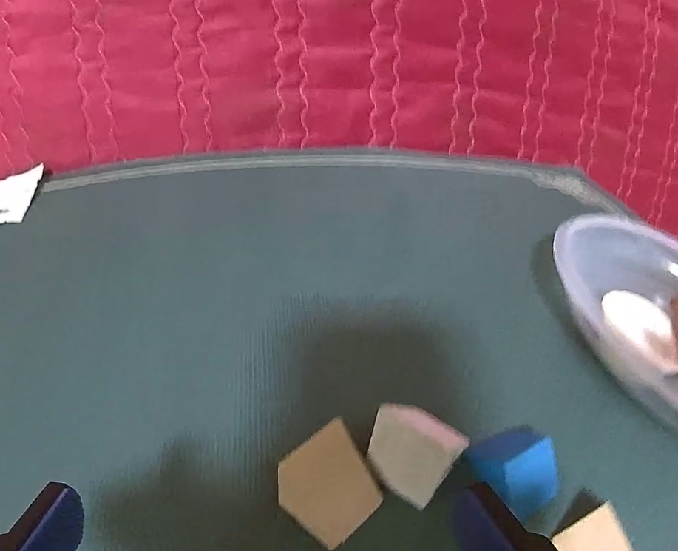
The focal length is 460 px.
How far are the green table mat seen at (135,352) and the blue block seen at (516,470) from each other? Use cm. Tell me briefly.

18.3 centimetres

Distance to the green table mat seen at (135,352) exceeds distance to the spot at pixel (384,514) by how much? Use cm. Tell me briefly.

I'd say 5.9 centimetres.

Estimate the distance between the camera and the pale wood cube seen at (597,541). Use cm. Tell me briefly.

Depth: 13.1 centimetres.

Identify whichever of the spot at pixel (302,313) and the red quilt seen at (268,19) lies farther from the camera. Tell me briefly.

It would be the red quilt seen at (268,19).

